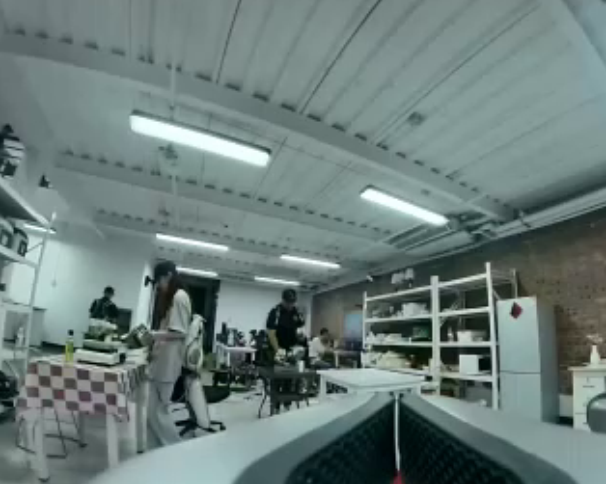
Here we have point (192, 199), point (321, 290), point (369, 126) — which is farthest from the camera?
point (321, 290)

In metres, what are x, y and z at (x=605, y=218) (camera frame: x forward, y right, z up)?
(2.271, 3.586, 0.324)

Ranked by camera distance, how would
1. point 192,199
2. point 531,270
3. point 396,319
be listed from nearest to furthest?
point 531,270
point 192,199
point 396,319

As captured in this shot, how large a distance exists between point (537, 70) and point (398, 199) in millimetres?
1966

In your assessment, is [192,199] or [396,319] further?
[396,319]

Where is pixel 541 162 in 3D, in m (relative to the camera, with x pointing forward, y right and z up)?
(2.551, 2.696, 0.982)

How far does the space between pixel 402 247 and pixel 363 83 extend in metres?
3.494

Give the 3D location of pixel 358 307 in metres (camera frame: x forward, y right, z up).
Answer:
(6.429, 1.201, -1.500)

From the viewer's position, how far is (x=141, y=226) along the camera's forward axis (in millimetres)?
5776

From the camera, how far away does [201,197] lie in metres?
4.374

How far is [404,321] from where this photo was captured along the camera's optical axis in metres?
5.220

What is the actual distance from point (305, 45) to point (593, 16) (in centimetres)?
204.6

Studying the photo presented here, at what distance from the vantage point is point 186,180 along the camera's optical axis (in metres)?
4.264

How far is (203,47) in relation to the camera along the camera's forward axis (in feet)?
6.898

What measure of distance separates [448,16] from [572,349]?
384.5 cm

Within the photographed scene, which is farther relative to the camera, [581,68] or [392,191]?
[392,191]

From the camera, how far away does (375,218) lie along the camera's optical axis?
4.821 metres

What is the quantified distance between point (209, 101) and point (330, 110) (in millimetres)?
1063

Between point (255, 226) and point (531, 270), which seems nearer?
point (531, 270)

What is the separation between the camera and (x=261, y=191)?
4363mm

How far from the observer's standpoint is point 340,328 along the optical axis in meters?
6.649

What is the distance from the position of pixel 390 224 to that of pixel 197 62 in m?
3.851

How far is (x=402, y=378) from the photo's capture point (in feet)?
7.133
